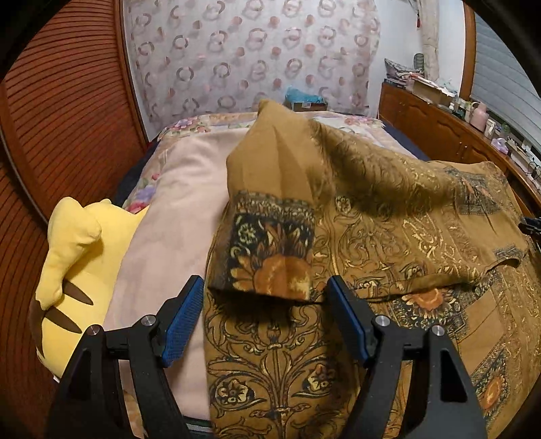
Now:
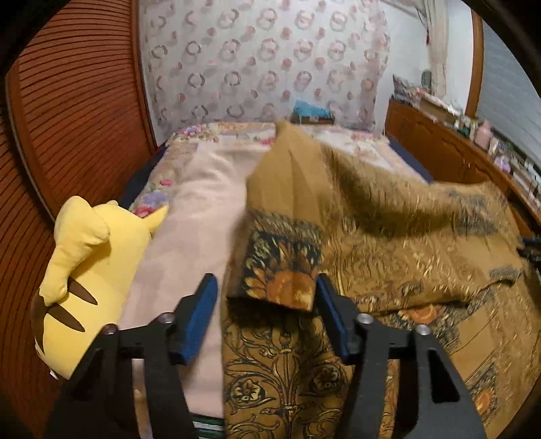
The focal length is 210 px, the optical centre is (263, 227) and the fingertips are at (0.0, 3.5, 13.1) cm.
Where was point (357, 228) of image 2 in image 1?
[352, 206]
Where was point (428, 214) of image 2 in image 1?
[429, 191]
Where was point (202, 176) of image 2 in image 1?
[185, 163]
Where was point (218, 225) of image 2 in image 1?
[201, 211]
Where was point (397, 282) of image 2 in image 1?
[398, 264]
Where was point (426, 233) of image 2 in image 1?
[427, 211]
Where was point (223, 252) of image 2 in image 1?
[206, 240]
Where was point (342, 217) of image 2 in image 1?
[334, 194]
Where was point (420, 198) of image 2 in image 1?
[419, 175]
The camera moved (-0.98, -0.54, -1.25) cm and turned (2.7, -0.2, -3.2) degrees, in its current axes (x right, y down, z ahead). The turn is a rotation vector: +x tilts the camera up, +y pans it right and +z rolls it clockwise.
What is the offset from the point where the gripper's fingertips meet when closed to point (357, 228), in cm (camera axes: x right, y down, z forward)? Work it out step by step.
In image 1: (352, 206)
Lens distortion: small
Without the rotation = (352, 206) rotated by (-2.7, 0.2, 3.2) degrees = (353, 221)
Parallax in y = 221 - 228 = -7 px, too small to triangulate
Depth ≈ 16.3 cm
Right of the camera ≈ 7.8 cm
Down from the camera ≈ 0.1 cm
From the fingertips = (right, down, depth) - fingertips = (7.8, 0.1, 16.3) - (0.0, 3.5, 13.1) = (7.8, -3.4, 3.2) cm
Between the fingers? no
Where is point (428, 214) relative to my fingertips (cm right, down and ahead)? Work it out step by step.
In image 1: (429, 191)
Lens distortion: too large to triangulate
Depth ≈ 17.2 cm
Right of the camera ≈ 17.6 cm
Down from the camera ≈ -1.4 cm
From the fingertips = (right, down, depth) - fingertips = (17.6, -1.4, 17.2) - (0.0, 3.5, 13.1) = (17.6, -4.9, 4.1) cm
Between the fingers? no
